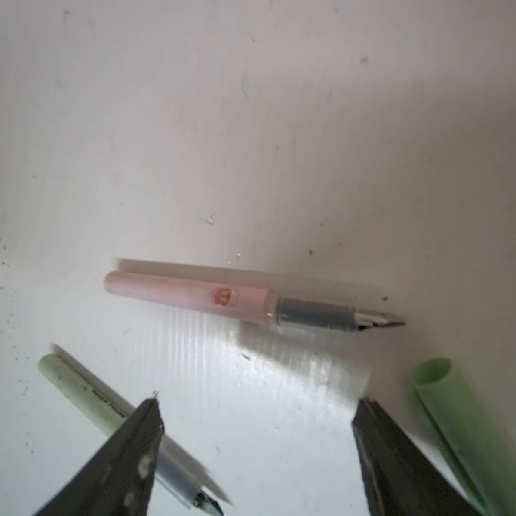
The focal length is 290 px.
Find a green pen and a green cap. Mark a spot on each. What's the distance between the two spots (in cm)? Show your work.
Green pen: pixel (84, 392), depth ≈ 15.1 cm
Green cap: pixel (461, 425), depth ≈ 8.3 cm
Gap in the image plane ≈ 15.1 cm
Depth gap = 15.1 − 8.3 = 6.8 cm
Straight-line distance = √(gap in the image plane² + depth gap²) = √(15.1² + 6.8²) = 16.6 cm
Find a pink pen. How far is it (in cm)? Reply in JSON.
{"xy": [192, 295], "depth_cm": 11.3}
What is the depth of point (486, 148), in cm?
7.7
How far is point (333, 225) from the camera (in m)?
0.10
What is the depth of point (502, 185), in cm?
7.8
